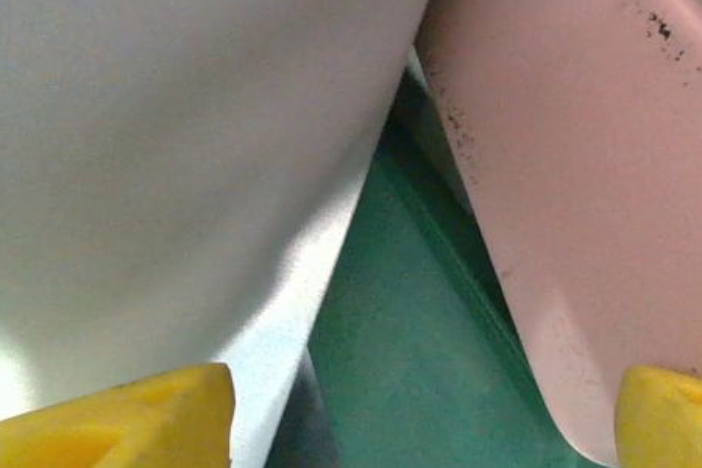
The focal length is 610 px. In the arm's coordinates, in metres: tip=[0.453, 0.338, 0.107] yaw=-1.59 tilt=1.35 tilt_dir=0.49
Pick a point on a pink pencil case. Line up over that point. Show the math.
Pink pencil case: at (670, 155)
Spot straight below the gripper: (581, 408)
Offset right in the picture ≈ 0.034 m
Offset up in the picture ≈ 0.030 m
Picture right, in the arm's axes = (cos(yaw), sin(yaw)) = (cos(-1.59), sin(-1.59)) = (-0.019, -1.000)
Picture up, in the arm's axes = (-sin(yaw), cos(yaw)) = (1.000, -0.019)
Move = offset right × picture right + offset up × picture up = 0.034 × (-0.019, -1.000) + 0.030 × (1.000, -0.019) = (0.029, -0.035) m
New position = tip + move = (0.453, 0.338) + (0.029, -0.035) = (0.482, 0.303) m
Length of the move = √(0.029² + (-0.035)²) = 0.045 m
Lined up before moving (within 0.02 m)? 0.045 ≥ 0.02, so no
